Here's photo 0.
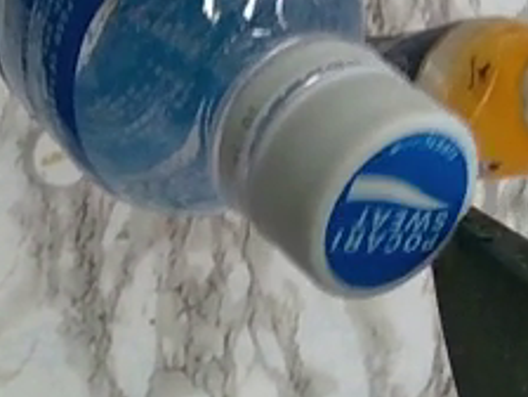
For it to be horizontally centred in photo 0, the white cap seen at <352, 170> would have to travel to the left.
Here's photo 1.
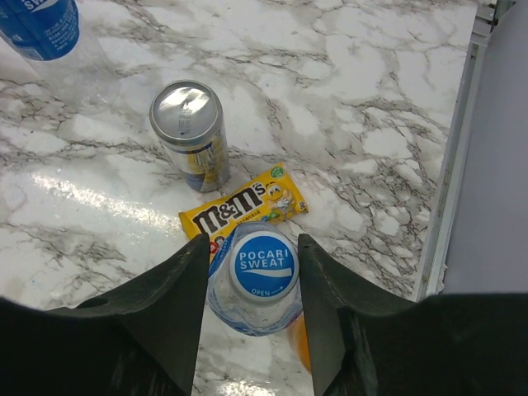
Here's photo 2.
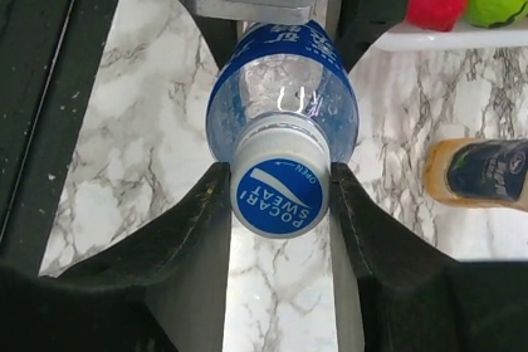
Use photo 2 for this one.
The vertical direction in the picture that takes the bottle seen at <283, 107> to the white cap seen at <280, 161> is down.
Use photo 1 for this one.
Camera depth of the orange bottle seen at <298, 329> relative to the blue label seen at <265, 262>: farther.
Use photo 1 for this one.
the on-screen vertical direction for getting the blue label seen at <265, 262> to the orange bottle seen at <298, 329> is down
